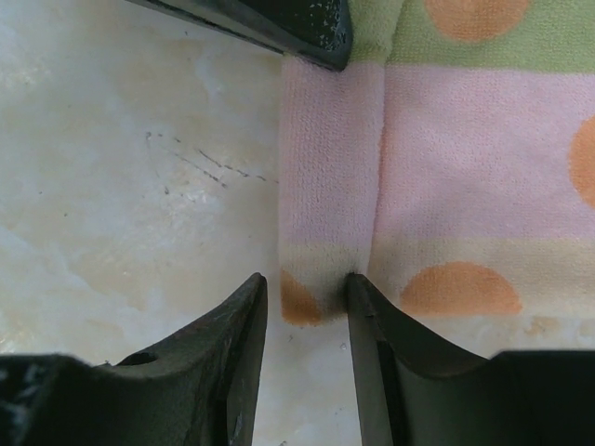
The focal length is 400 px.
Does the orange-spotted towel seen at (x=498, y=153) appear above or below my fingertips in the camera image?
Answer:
Above
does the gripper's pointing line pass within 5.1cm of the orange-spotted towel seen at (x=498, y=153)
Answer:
No
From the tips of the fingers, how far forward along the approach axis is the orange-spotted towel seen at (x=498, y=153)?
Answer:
About 1.5in
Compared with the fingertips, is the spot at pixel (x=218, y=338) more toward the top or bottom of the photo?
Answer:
Bottom
